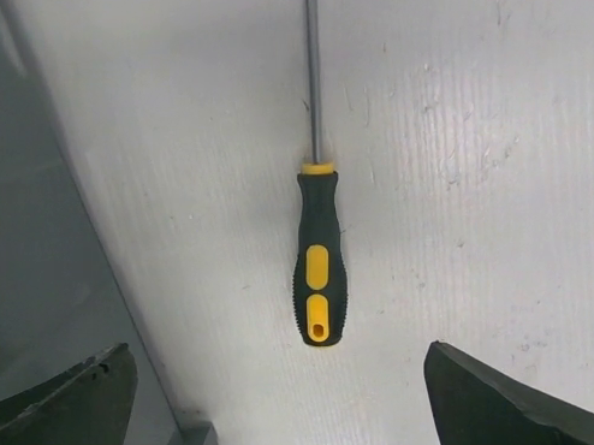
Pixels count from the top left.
Within 0.046 meters, is the end effector aimed at the screwdriver? Yes or no?
Answer: no
Estimate depth: the screwdriver. Tell me briefly.
Answer: Roughly 0.27 meters from the viewpoint.
